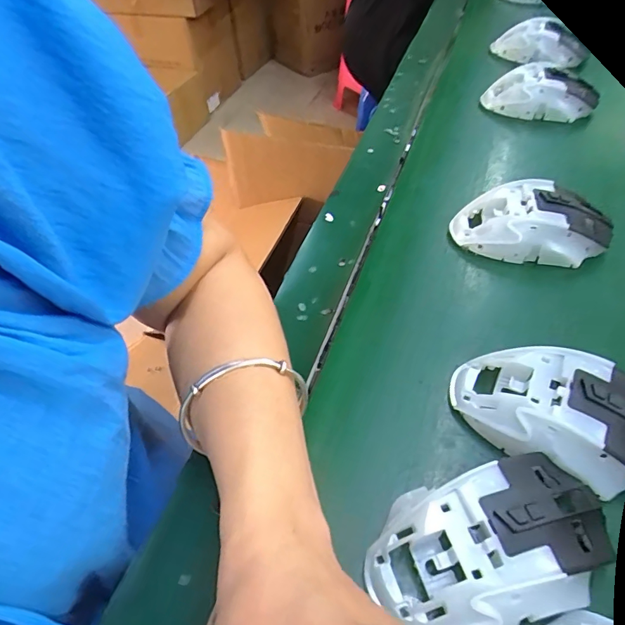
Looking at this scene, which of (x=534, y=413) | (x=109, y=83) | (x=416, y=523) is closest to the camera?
(x=109, y=83)

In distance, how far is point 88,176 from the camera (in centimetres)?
18.2

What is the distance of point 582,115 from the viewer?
47.6 centimetres

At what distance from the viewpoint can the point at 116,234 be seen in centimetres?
19.3

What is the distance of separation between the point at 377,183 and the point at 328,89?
1.51m

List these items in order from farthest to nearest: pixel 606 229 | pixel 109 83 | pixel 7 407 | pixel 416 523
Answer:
pixel 606 229
pixel 416 523
pixel 109 83
pixel 7 407

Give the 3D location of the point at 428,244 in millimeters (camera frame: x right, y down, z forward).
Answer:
(95, -56, 371)

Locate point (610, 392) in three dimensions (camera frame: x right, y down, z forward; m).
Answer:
(0.156, 0.042, 0.237)

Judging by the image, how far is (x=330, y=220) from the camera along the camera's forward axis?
0.39m

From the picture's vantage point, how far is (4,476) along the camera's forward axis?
148mm

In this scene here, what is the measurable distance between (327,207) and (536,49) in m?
0.37

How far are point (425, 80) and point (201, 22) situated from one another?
1585mm

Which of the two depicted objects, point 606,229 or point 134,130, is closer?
point 134,130

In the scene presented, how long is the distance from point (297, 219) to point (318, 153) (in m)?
0.15

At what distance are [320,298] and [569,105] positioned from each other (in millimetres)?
361

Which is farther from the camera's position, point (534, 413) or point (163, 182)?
point (534, 413)

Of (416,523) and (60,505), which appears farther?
(416,523)

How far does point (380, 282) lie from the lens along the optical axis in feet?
1.18

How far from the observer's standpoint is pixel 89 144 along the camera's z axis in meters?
0.18

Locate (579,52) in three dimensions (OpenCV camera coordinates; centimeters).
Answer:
(32.6, -31.7, 54.9)

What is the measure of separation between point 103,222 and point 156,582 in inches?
6.91

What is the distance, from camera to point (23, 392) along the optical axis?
0.16m

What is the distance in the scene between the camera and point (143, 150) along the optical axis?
0.591 ft
